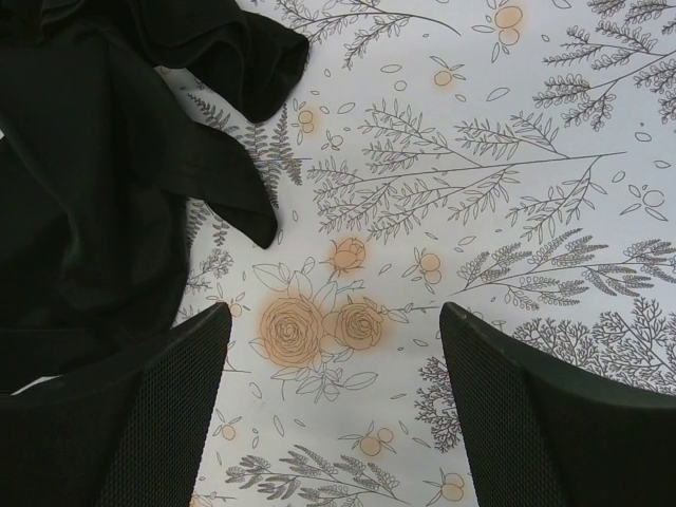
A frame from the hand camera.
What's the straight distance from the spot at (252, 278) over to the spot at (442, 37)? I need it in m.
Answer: 0.17
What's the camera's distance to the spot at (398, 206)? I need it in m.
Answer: 0.22
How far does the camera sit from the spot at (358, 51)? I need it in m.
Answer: 0.23
